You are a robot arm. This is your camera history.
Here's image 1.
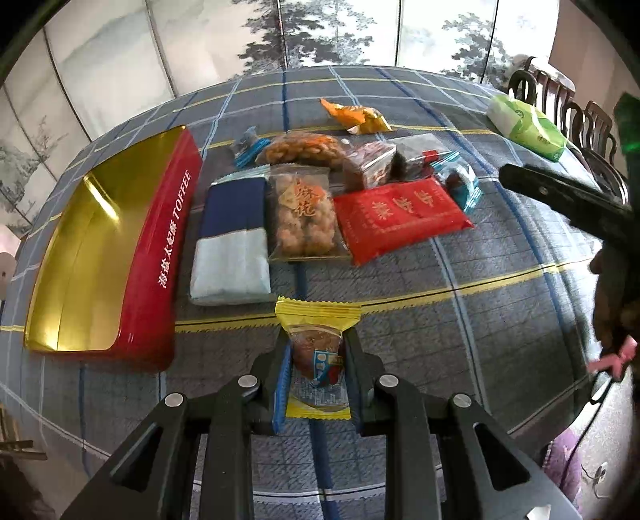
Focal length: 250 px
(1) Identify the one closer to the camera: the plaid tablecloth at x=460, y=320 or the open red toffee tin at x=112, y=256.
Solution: The plaid tablecloth is nearer the lens.
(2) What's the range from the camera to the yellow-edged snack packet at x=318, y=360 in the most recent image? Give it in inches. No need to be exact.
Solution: About 4 in from the camera.
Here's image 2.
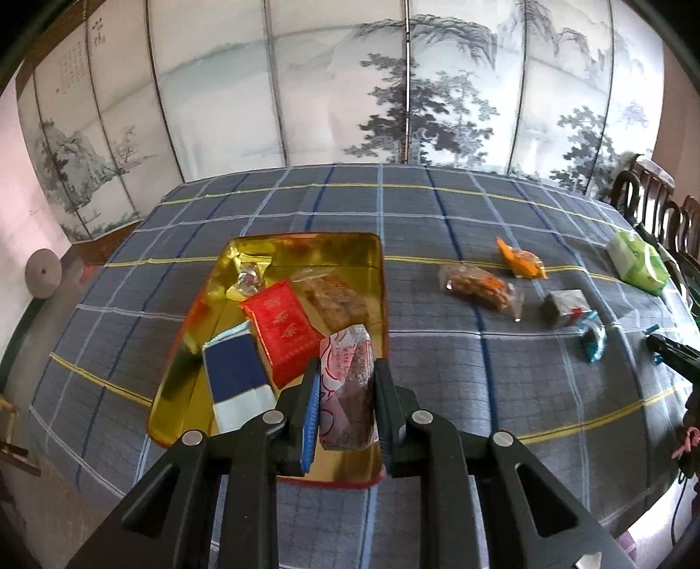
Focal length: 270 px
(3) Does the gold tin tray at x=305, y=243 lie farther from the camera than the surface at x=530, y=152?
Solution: no
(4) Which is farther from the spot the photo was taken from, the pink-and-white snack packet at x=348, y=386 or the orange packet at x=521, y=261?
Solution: Probably the orange packet.
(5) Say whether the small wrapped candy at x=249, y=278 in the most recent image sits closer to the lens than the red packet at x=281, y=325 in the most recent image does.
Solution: no
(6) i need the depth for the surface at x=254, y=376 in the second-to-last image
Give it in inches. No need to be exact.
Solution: Somewhere near 3 in.
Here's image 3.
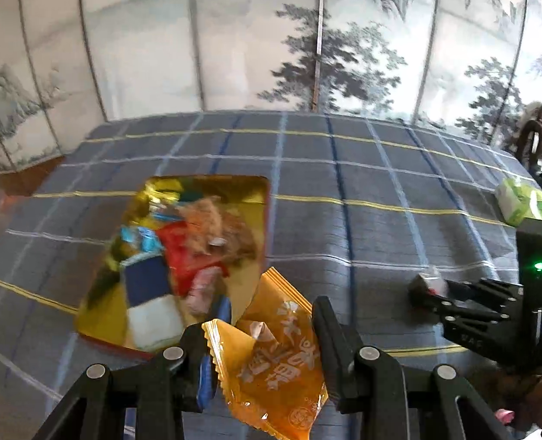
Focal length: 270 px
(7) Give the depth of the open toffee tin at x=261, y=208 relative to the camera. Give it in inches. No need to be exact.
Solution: 14 in.
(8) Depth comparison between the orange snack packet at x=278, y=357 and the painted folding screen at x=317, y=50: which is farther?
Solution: The painted folding screen is further.
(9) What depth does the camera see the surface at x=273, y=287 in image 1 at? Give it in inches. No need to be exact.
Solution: Approximately 6 in.
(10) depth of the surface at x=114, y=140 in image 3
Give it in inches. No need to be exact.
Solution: 22 in.
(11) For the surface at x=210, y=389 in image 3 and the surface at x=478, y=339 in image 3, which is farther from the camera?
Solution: The surface at x=478, y=339 in image 3 is farther.
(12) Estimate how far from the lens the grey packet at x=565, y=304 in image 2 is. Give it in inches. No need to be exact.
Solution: 9 in from the camera.
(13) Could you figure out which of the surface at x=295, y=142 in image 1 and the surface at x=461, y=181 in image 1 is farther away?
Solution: Farther: the surface at x=295, y=142 in image 1
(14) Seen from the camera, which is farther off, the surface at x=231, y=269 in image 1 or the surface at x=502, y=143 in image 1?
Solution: The surface at x=502, y=143 in image 1, I'd say.
